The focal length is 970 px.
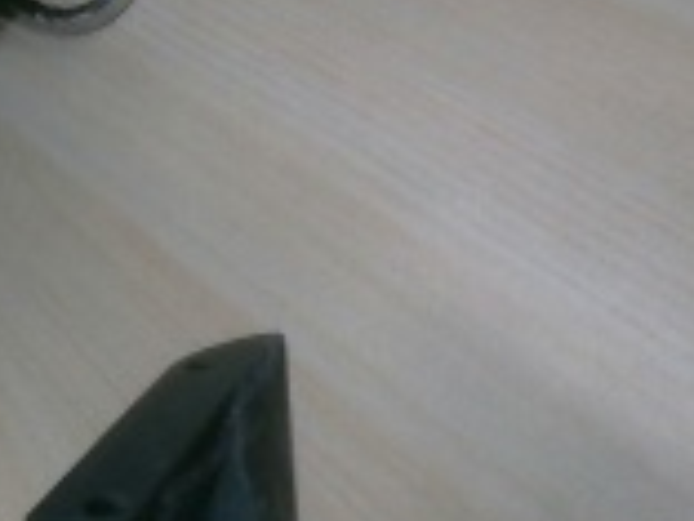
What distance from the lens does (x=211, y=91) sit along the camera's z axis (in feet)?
0.617

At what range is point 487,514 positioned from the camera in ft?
0.424

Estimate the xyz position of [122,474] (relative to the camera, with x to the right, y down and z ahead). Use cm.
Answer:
(-1.6, 1.6, 7.2)

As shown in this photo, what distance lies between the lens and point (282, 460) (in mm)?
95

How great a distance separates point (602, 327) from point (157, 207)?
0.083 meters

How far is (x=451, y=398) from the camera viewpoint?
14.0 centimetres

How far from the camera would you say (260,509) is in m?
0.088

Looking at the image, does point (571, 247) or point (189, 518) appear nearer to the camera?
point (189, 518)

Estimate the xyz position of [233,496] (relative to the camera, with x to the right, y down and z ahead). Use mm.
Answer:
(-9, 20, 83)

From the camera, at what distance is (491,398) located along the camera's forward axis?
0.450ft

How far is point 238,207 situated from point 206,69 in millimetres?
34

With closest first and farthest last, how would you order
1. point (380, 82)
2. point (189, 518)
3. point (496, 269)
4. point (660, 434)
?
point (189, 518) < point (660, 434) < point (496, 269) < point (380, 82)

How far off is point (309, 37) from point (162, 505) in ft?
0.425

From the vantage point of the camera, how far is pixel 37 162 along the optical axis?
0.642ft

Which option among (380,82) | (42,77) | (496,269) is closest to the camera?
(496,269)

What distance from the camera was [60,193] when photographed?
0.189m

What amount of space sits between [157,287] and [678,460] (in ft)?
0.299

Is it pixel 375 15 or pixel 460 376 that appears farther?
pixel 375 15

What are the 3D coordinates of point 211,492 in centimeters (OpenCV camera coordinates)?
(-1.0, 1.8, 7.8)

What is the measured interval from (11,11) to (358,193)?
0.317 ft

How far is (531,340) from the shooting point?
139mm

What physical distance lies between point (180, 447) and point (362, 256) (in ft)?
0.277

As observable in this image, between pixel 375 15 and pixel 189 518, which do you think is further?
pixel 375 15
